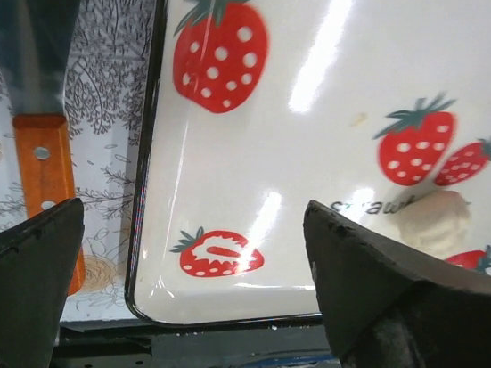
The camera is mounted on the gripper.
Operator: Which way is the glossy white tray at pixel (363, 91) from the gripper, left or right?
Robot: Right.
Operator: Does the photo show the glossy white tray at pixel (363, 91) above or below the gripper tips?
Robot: Above.
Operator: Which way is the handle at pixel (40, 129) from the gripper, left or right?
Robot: Left.
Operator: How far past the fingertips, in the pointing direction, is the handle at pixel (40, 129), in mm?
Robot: 33 millimeters.
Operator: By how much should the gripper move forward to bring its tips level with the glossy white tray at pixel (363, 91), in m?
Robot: 0.066 meters.
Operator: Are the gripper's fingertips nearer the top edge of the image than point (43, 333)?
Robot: Yes.
